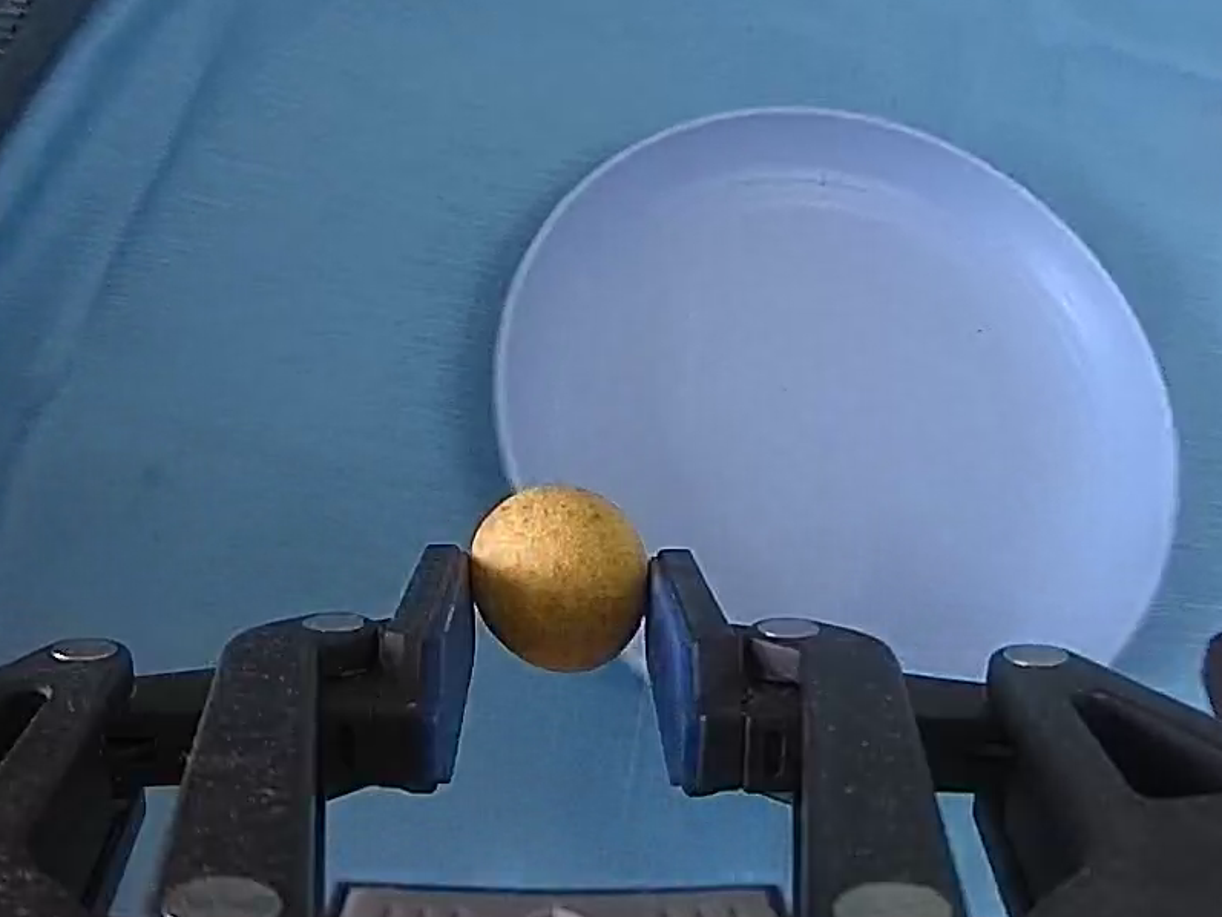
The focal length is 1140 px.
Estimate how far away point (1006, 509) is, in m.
0.301
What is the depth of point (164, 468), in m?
0.287
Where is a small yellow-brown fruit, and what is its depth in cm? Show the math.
Location: (557, 572)
Opposite edges: (559, 485), (559, 672)
Apparent size = 672 - 485 = 187 px
Actual size ≈ 2.3 cm
Depth = focal length * actual size / apparent size = 1140 * 2.3 / 187 = 14.0 cm
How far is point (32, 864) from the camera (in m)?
0.061
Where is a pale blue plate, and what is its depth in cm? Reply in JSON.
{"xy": [842, 348], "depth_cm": 32.4}
